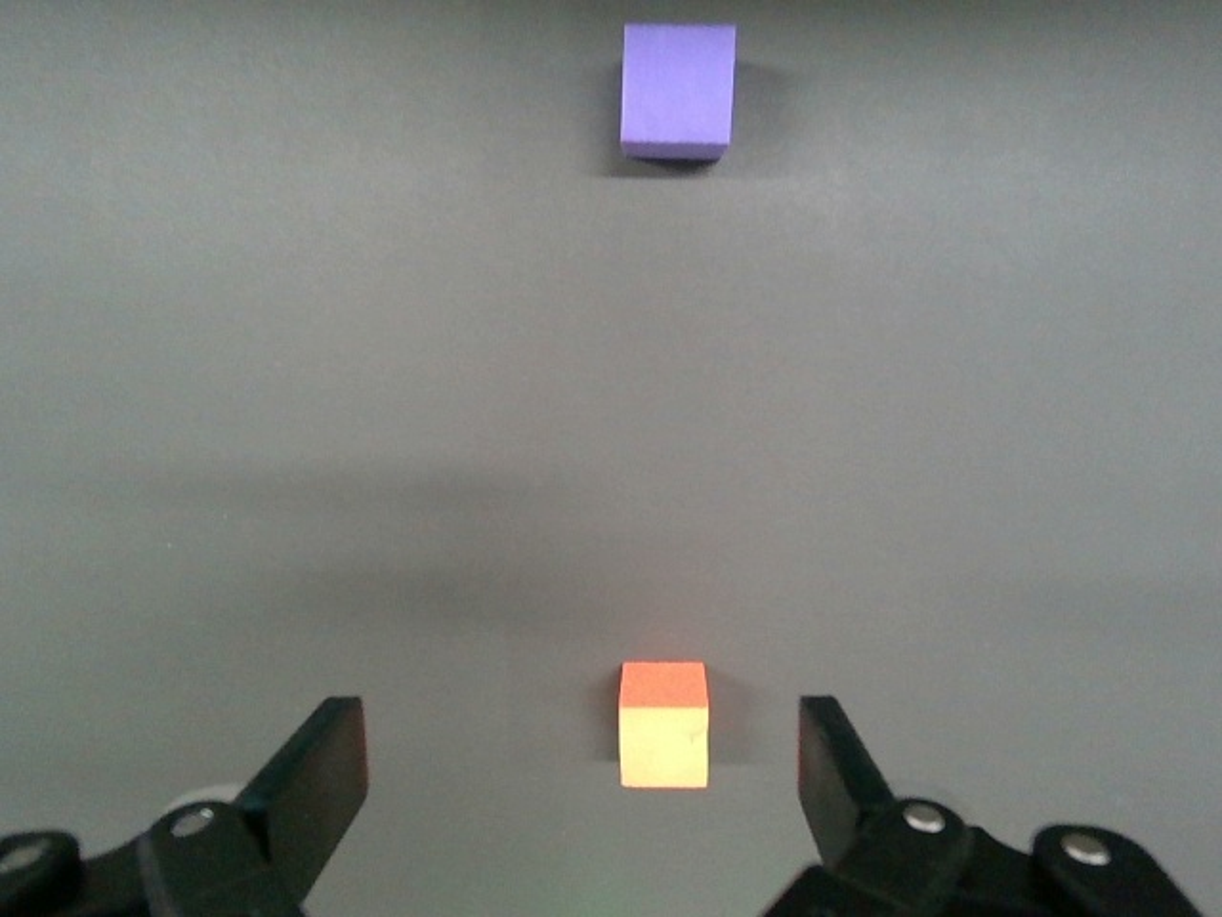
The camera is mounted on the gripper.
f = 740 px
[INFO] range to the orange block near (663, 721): 49.6 centimetres
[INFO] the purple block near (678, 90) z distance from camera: 40.3 centimetres
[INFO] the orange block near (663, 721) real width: 6.2 centimetres
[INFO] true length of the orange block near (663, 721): 8.7 centimetres
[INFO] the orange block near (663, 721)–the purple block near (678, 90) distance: 38.9 centimetres
